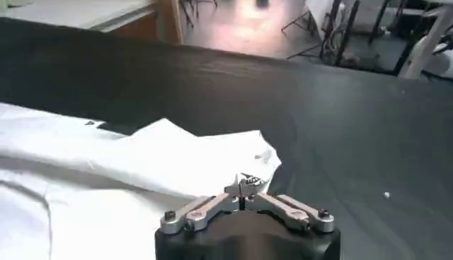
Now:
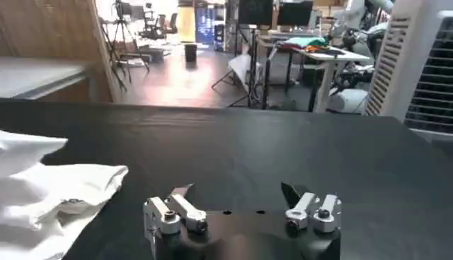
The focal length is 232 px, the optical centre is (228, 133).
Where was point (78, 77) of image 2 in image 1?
[146, 10]
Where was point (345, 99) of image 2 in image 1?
[451, 61]
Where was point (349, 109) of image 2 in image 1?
[452, 73]
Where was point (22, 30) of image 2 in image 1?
out of view
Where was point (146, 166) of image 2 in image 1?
[200, 119]
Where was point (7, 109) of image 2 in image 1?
[83, 41]
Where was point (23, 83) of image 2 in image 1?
[99, 14]
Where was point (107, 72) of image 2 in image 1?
[174, 7]
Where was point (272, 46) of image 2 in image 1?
out of view
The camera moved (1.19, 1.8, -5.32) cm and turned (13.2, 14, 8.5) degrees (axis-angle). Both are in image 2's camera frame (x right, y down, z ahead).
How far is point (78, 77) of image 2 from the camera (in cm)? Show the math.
Same point in image 1: (146, 10)
Lens distortion: small
Corrected for the turn = (146, 10) rotated by (-13.2, -14, -8.5) degrees = (71, 79)
Disparity in x = 71 − 78 = -7 px, too small to triangulate
Estimated depth ≈ 105.1 cm
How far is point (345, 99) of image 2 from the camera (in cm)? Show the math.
Same point in image 1: (451, 61)
Lens distortion: small
Corrected for the turn = (451, 61) rotated by (-13.2, -14, -8.5) degrees = (348, 102)
Disparity in x = 348 − 345 = 3 px, too small to triangulate
Estimated depth ≈ 264.9 cm
